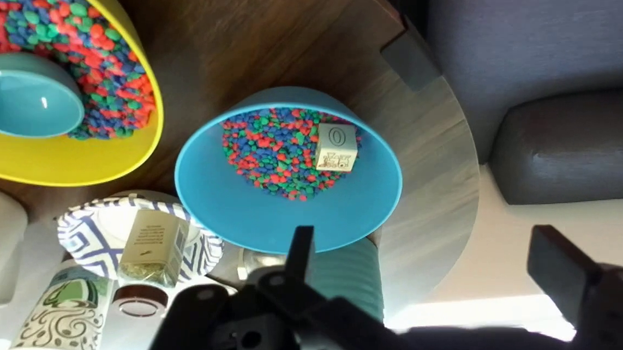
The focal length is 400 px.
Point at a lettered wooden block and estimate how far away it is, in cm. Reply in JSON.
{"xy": [336, 147], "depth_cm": 31.9}
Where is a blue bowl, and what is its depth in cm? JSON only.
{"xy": [243, 212], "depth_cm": 36.7}
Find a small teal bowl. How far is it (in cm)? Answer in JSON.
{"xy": [38, 105], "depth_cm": 27.1}
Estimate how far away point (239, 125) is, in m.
0.327
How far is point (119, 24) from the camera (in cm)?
20.8
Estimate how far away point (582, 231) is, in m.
1.228
